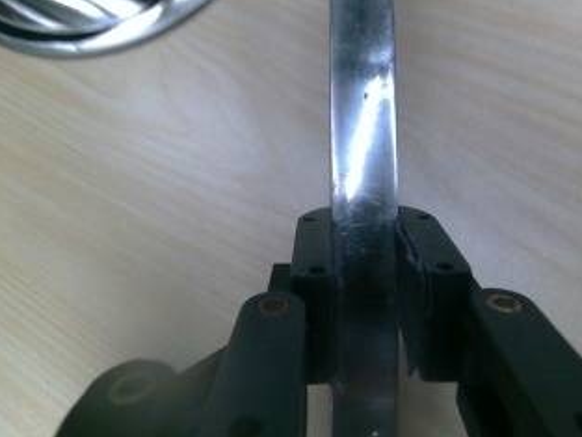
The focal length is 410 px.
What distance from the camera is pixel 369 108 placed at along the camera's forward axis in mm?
87

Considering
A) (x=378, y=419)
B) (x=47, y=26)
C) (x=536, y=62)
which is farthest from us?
(x=47, y=26)

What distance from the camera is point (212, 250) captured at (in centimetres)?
13.2

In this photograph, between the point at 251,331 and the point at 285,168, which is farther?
the point at 285,168

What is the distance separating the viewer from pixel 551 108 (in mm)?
120

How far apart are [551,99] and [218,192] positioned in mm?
111

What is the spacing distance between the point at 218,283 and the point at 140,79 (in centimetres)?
8.0

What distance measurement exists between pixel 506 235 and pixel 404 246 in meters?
0.052

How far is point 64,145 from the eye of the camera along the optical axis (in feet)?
0.493

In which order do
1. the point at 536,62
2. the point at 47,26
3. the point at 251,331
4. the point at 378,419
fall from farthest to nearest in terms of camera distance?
the point at 47,26, the point at 536,62, the point at 378,419, the point at 251,331

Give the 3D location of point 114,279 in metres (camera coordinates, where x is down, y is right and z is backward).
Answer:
(0.020, -0.057, -0.136)

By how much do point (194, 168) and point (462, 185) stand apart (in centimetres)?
8.7

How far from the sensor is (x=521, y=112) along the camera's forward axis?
122mm

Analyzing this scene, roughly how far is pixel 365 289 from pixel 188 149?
84 mm

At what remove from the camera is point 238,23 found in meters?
0.146

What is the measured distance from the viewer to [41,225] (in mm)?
146

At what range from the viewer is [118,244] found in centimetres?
13.9

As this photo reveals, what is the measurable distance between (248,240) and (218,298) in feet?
0.066

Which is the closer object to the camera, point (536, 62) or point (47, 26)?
point (536, 62)

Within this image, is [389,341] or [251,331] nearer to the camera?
[251,331]

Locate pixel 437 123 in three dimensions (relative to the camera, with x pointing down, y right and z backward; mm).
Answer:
(-30, 47, -125)

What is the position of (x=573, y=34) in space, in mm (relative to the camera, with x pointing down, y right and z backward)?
(-60, 92, -123)

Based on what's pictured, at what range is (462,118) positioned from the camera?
12.4cm
